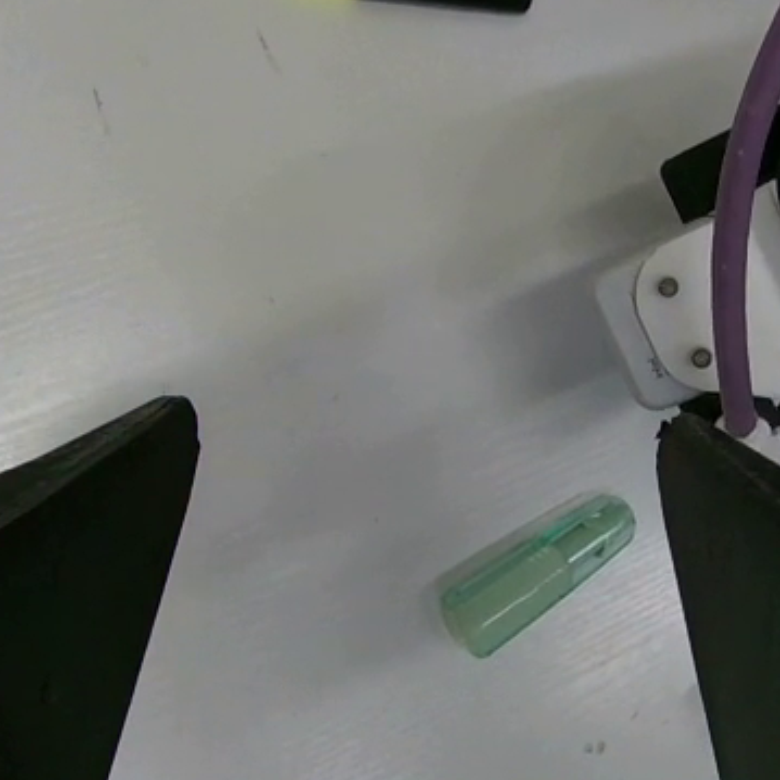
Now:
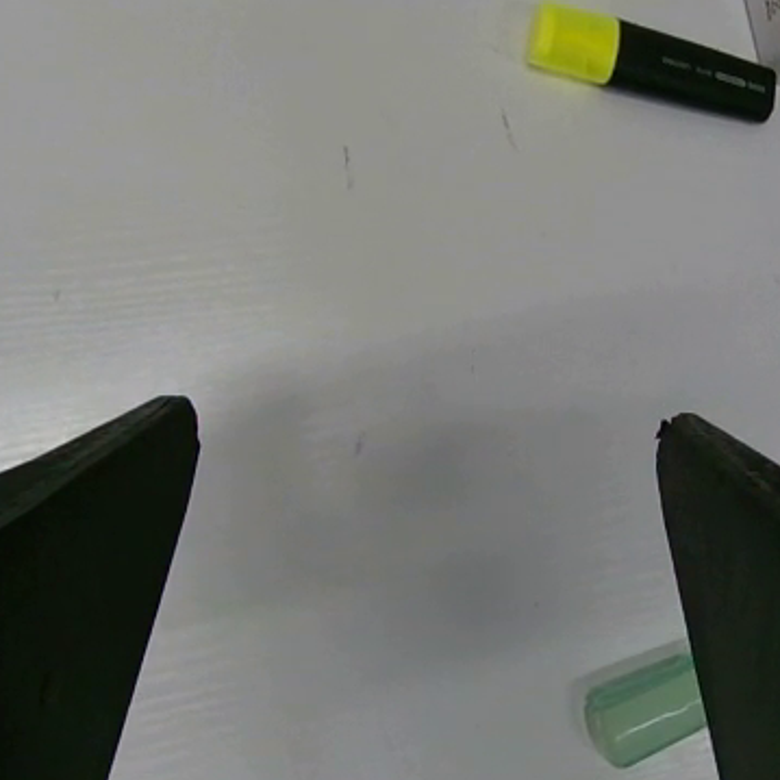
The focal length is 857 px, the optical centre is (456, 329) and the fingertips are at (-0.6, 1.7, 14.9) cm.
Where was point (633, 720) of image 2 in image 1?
[487, 611]
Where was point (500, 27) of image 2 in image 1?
out of view
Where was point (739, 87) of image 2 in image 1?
out of view
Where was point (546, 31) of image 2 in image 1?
out of view
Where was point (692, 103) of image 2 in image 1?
[450, 0]
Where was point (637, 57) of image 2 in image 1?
out of view
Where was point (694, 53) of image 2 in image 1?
out of view
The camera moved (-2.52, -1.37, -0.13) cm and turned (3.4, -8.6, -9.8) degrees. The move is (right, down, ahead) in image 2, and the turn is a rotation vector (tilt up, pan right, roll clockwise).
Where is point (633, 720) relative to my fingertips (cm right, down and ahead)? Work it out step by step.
Match in image 1: (487, 611)
Lens distortion: small
Corrected for the turn = (487, 611) rotated by (-3.4, 8.6, 9.8) degrees = (564, 685)
Shift in x = 564 − 633 = -69 px
Pixels from centre = 564 − 456 = 108 px
Depth = (focal length × move right − pixels from centre × move ahead) / shift = (857 × (-2.52) − 108 × (-0.13)) / (-69) = (-2159.64 − (-14.04)) / (-69) = -2145.6 / (-69) = 31.1 cm
Right of the camera ≈ 6.5 cm
Down from the camera ≈ 14.4 cm
Offset = (right, down, depth) − fingertips = (6.5, 14.4, 31.1) − (-0.6, 1.7, 14.9) = (7.1, 12.7, 16.2) cm
Between the fingers? no
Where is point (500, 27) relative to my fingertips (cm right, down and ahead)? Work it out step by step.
Match in image 1: out of view, so can't triangulate
Depth by eye ≈ 33.7 cm
Right of the camera = (x − centre x) × depth / focal length = (500 − 456) × 33.7 / 857 = 1.7 cm
Down from the camera = (y − centre y) × depth / focal length = (27 − 329) × 33.7 / 857 = -11.9 cm
Offset = (right, down, depth) − fingertips = (1.7, -11.9, 33.7) − (-0.6, 1.7, 14.9) = (2.3, -13.6, 18.8) cm
Between the fingers? no
